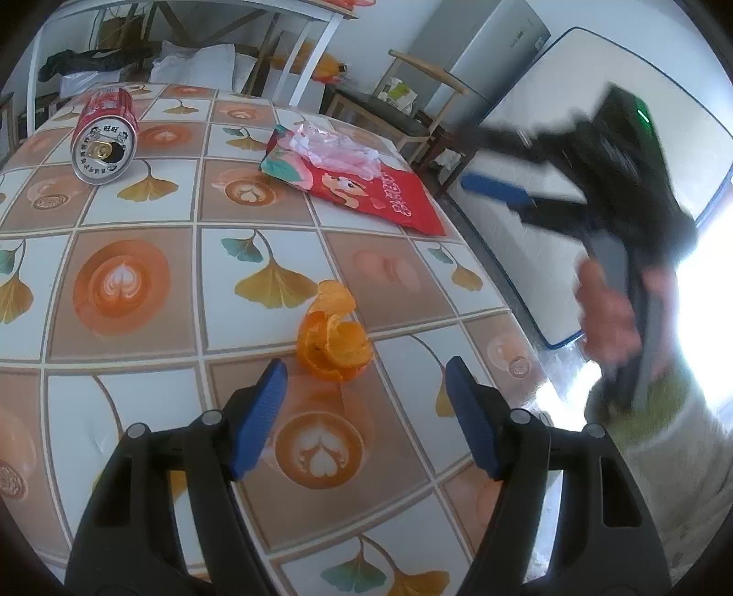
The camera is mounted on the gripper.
Depth to pixel (x=428, y=128), please.

1.197m

Let me know whether pixel (x=524, y=290) is farther from the camera than 3m. Return a boolean.

false

So how far away from us is pixel (x=345, y=83) in this picture?

1.504m

If I'm looking through this camera, how far away is pixel (x=273, y=284)?

0.167m

Is pixel (x=261, y=503) nearer to the camera than pixel (x=353, y=356), or the other way round?

pixel (x=261, y=503)

Check whether the distance from the camera to pixel (x=319, y=493) exceeds 0.07m. Return a boolean.

true

